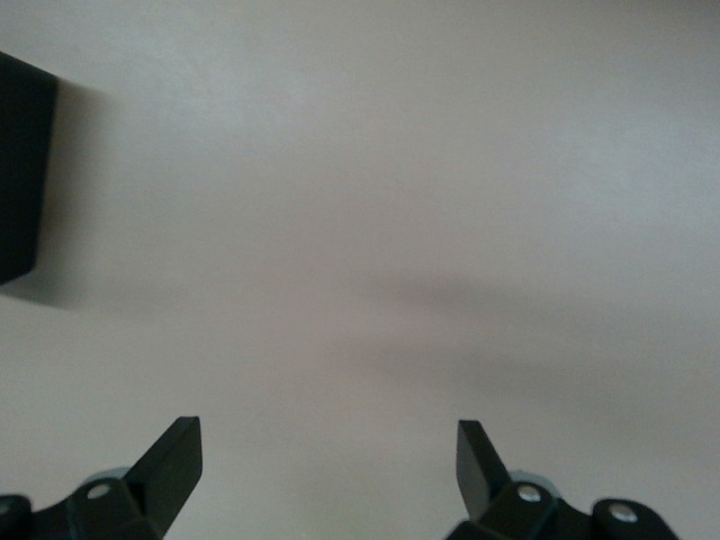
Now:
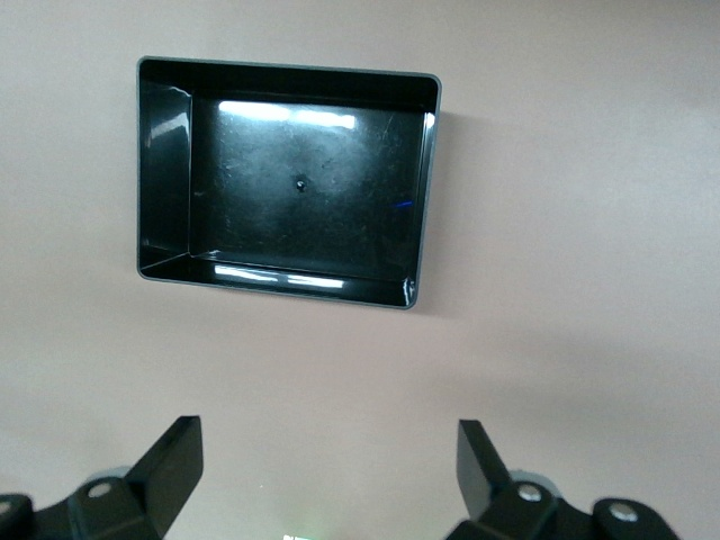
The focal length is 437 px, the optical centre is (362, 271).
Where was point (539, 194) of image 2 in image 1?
[616, 219]
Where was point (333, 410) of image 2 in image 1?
[388, 450]
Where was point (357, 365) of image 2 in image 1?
[415, 402]
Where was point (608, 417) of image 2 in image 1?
[668, 442]
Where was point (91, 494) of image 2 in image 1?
on the gripper
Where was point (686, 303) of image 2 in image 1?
out of view
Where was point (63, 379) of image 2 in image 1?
[63, 435]
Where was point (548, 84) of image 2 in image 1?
[633, 102]
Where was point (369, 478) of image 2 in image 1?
[424, 518]
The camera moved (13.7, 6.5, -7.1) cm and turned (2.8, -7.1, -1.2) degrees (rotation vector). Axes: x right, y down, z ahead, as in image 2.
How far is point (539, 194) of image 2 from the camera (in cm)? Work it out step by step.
In image 1: (616, 219)
Lens distortion: small
Corrected for the turn = (616, 219) rotated by (-2.8, 7.1, 1.2) degrees = (694, 243)
Shift in x = 694 - 539 = 155 px
Pixels from centre = 694 - 362 = 332 px
Depth = (focal length · move right - pixels from centre · move ahead) / shift = (437 · 13.7 - 332 · (-7.1)) / 155 = (5986.9 - (-2357.2)) / 155 = 8344.1 / 155 = 53.8 cm
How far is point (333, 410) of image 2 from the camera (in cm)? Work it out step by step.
In image 1: (388, 450)
Lens distortion: small
Corrected for the turn = (388, 450) rotated by (-2.8, 7.1, 1.2) degrees = (440, 480)
Shift in x = 440 - 333 = 107 px
Pixels from centre = 440 - 362 = 78 px
Depth = (focal length · move right - pixels from centre · move ahead) / shift = (437 · 13.7 - 78 · (-7.1)) / 107 = (5986.9 - (-553.8)) / 107 = 6540.7 / 107 = 61.1 cm
